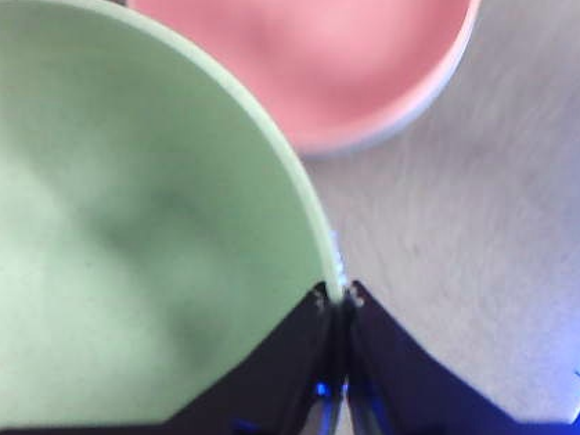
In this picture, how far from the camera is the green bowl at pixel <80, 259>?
The camera is 0.18 m from the green bowl at pixel <80, 259>.
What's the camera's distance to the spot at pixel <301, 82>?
Looks like 0.33 m.
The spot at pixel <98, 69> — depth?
Depth: 0.15 m.
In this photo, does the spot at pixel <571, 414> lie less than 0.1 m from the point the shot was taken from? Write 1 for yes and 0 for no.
0
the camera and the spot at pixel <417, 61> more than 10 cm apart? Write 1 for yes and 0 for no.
1
